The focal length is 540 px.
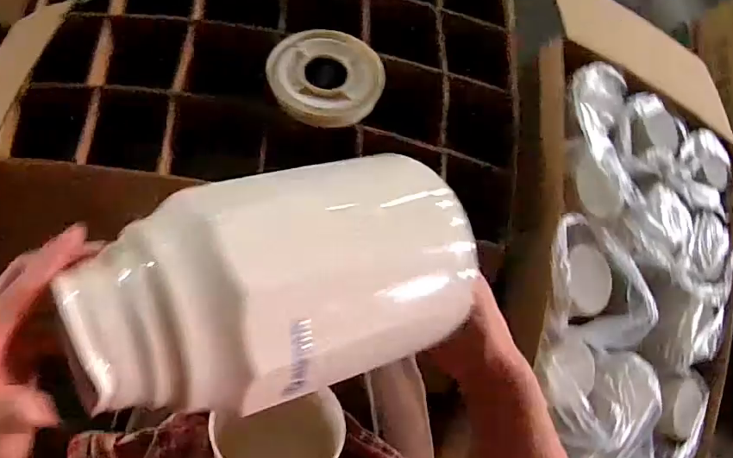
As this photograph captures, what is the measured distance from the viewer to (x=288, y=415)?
0.396 m

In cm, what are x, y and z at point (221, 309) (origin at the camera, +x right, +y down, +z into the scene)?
(-6.5, 3.6, 23.3)

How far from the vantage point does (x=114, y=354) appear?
0.221 meters

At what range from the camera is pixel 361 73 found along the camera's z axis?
642 millimetres

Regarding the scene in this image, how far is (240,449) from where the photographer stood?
1.248 ft

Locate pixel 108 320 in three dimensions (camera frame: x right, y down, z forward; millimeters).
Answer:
(-117, 40, 221)

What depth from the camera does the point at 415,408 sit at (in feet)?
1.446

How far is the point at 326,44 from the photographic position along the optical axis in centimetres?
65.6

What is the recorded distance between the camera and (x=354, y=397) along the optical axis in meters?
0.406

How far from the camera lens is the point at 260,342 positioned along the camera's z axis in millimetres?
239

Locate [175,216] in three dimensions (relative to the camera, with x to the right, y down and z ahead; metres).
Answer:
(-0.092, -0.008, 0.250)

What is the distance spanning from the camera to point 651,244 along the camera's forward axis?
68.8 cm
